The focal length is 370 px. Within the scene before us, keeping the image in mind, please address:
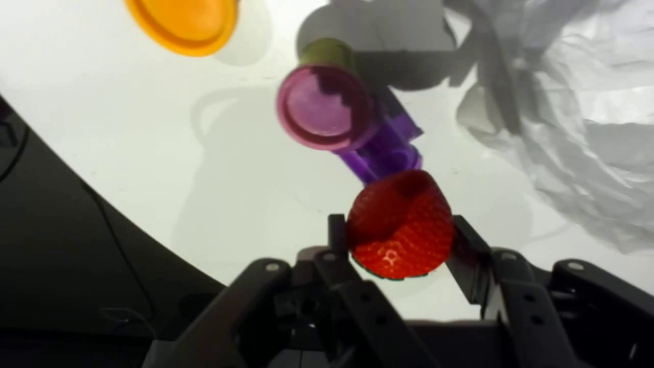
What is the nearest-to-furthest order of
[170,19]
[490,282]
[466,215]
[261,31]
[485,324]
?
[485,324]
[490,282]
[170,19]
[261,31]
[466,215]

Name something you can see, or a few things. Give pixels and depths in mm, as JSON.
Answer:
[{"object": "dimpled red strawberry", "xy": [400, 223], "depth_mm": 136}]

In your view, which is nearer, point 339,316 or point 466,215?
point 339,316

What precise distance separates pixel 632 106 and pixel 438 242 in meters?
0.151

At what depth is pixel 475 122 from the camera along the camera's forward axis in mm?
260

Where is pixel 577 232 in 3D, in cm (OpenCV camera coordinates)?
(21.9, 4.0, 33.1)

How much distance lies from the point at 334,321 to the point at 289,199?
0.228 m

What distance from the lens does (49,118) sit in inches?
11.08

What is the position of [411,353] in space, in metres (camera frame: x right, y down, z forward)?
(0.016, 0.033, 0.075)

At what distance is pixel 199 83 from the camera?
0.837 feet

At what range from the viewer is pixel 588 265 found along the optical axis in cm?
11.8

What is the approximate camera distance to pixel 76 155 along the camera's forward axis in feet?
1.004

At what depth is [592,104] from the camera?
0.203m

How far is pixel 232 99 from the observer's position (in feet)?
0.858

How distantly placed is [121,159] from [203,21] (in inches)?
7.12

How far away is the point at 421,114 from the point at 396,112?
0.056ft

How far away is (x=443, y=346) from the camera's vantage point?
3.46 inches

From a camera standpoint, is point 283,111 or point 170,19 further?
point 283,111
